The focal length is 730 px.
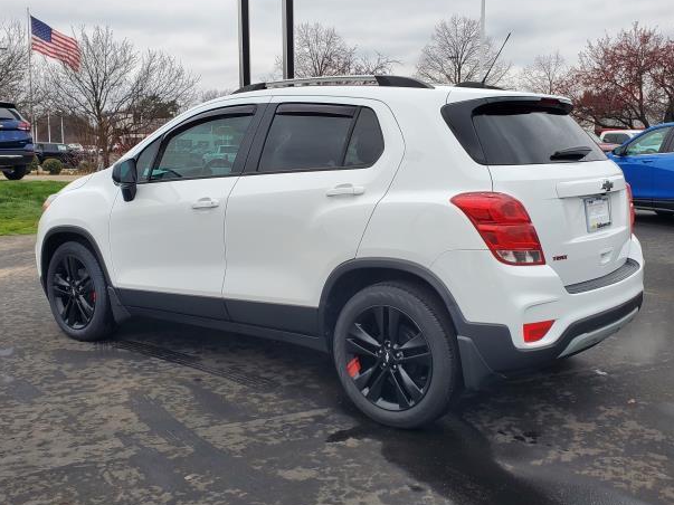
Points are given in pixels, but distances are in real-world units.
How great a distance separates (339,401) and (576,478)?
137 cm

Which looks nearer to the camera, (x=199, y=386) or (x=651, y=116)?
(x=199, y=386)

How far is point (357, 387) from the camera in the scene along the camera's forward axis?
370 centimetres

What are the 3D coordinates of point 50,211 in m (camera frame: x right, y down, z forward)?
(-2.09, -0.30, 5.30)

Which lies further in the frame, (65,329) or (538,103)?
(65,329)

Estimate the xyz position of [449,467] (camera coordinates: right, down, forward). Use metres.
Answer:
(0.49, 0.93, 3.16)

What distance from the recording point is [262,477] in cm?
306

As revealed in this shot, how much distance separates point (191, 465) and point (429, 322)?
124cm

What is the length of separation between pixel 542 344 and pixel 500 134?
3.34 ft

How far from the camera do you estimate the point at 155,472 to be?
312 centimetres

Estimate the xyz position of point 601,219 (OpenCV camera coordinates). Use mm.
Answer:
(1337, -166, 3669)

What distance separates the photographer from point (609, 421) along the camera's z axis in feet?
12.1

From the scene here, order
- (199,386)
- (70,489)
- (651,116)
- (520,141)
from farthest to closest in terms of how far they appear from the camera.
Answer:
1. (651,116)
2. (199,386)
3. (520,141)
4. (70,489)

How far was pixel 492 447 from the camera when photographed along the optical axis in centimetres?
338

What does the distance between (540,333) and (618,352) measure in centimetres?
199

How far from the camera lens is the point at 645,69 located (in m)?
36.3

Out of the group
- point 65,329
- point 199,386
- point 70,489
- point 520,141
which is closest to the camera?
point 70,489

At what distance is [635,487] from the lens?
296 cm

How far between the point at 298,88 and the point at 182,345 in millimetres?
2094

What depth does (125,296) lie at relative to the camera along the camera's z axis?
16.0 ft

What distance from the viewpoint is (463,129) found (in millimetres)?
3435

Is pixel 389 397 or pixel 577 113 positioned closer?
pixel 389 397

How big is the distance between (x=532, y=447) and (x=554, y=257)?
89 cm
